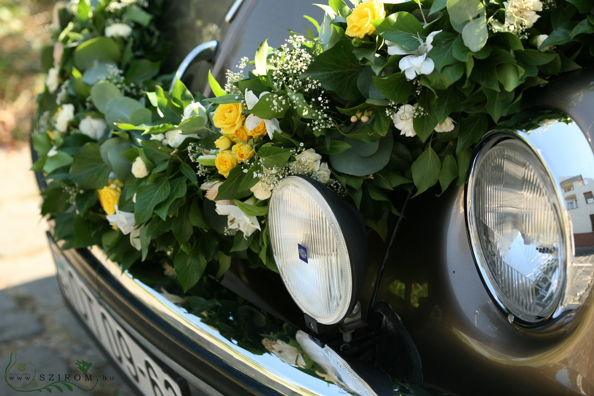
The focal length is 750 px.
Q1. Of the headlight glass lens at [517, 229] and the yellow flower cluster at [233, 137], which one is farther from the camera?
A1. yellow flower cluster

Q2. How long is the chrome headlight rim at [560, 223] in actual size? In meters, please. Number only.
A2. 0.191

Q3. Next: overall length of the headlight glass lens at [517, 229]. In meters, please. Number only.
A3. 0.174

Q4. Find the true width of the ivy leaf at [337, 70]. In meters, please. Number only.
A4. 0.061

